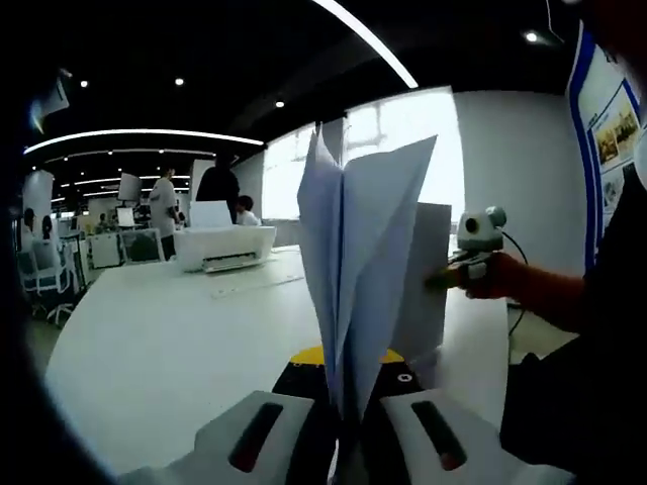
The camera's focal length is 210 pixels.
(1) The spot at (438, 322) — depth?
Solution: 26cm or so.
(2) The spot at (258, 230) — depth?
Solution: 82cm or so.
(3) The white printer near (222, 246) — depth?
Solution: 73cm or so.
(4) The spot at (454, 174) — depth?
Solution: 216cm or so.
